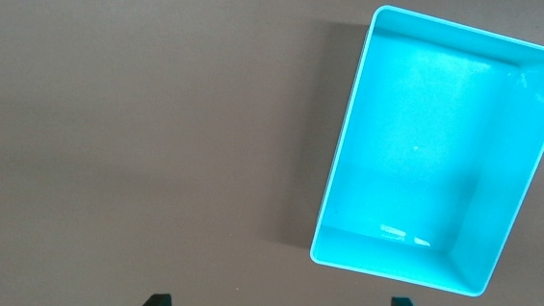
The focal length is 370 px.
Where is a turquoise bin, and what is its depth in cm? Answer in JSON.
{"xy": [455, 105], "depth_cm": 53.1}
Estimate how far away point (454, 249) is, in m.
0.578
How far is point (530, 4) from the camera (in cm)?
49.6
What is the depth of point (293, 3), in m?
0.499
